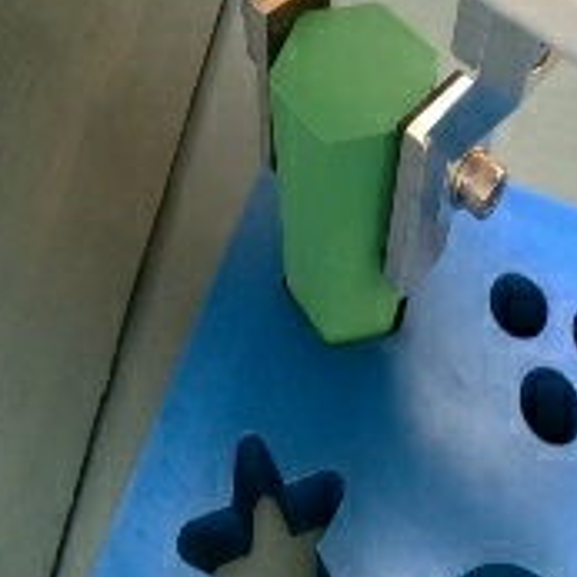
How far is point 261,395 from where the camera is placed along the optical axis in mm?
155

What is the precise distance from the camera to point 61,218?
206mm

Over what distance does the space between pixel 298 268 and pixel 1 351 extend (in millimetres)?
107

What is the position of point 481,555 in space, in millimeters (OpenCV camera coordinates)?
(50, 52, 131)

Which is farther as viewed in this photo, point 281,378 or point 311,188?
point 281,378

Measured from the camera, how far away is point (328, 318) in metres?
0.150

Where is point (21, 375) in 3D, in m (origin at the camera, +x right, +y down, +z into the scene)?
(-0.093, 0.023, 0.185)

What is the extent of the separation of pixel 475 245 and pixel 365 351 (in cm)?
4.7

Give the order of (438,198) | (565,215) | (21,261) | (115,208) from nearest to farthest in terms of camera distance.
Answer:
(438,198), (565,215), (21,261), (115,208)

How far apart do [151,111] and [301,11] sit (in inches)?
5.12

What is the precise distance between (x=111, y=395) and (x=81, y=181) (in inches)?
2.59

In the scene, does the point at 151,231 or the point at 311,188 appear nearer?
the point at 311,188

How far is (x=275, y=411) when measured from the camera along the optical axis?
0.500 feet

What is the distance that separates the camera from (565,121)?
264mm

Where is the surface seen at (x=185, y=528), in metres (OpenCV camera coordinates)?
(-0.028, 0.049, 0.141)

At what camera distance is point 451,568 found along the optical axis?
131 mm

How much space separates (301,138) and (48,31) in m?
0.146

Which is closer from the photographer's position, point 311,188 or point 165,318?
point 311,188

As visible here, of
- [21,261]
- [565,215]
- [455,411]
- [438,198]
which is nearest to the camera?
[438,198]

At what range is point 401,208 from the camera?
4.70 inches

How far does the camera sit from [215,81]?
0.283 m

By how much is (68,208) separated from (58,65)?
0.150 ft

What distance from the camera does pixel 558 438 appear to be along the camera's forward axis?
156 millimetres
